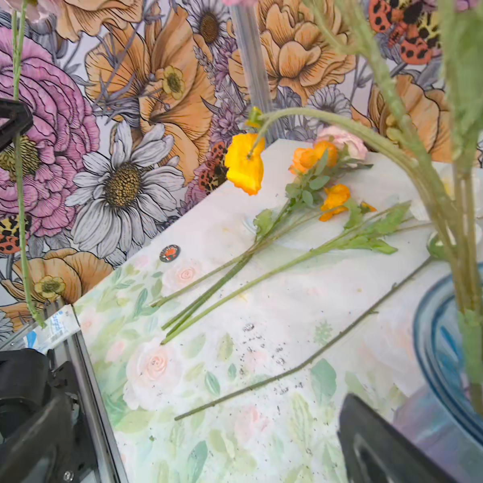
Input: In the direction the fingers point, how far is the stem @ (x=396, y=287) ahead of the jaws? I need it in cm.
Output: 25.4
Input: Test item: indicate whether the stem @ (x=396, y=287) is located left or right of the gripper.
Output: right
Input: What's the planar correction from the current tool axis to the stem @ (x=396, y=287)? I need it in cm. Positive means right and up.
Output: (27.2, -12.0)
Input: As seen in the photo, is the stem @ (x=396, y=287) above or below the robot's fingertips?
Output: above
